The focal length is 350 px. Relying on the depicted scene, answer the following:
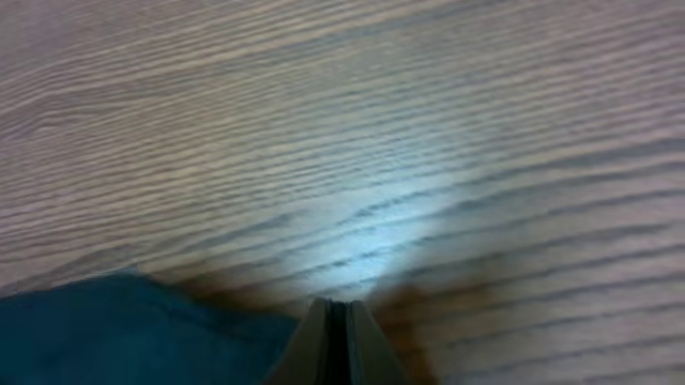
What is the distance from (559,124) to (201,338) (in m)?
0.182

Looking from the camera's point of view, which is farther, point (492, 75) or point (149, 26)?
point (149, 26)

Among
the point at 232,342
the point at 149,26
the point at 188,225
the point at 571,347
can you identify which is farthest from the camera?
the point at 149,26

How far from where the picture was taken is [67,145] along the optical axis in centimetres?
20.3

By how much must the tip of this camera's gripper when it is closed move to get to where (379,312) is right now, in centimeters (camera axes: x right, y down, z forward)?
(1.7, 1.7, 5.2)

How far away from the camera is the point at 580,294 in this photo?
13.2 centimetres

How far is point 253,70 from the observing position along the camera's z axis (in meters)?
0.183

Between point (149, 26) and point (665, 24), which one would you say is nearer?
point (665, 24)

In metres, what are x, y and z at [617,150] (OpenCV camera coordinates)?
(0.112, -0.016, 0.138)

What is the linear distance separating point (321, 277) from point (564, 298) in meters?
0.098

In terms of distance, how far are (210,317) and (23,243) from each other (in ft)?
0.429

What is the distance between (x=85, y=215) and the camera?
7.54 inches

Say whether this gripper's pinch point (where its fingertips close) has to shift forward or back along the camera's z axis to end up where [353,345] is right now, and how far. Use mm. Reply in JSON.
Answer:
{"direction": "back", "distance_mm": 28}

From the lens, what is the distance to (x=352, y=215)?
0.516 feet

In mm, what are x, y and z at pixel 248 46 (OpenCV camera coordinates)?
(-49, -78, 187)

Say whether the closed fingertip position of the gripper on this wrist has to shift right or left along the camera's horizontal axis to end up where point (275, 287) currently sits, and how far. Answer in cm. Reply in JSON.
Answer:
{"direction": "left", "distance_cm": 2.9}

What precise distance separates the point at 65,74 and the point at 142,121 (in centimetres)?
7.2

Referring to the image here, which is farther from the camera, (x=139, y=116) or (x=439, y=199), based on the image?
(x=139, y=116)

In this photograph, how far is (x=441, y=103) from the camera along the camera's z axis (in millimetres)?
157

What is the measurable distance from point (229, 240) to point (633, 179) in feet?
0.573

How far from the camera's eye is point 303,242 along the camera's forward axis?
160mm

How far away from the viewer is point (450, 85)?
6.23 inches

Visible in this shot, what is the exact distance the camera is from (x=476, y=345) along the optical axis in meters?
0.137

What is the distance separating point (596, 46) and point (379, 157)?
0.104 metres

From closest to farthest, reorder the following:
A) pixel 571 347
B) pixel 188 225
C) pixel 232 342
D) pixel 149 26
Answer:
pixel 571 347 < pixel 232 342 < pixel 188 225 < pixel 149 26

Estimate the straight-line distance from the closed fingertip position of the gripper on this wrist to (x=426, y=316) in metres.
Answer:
0.062

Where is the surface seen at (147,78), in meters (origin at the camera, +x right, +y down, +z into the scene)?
(-0.111, -0.065, 0.199)
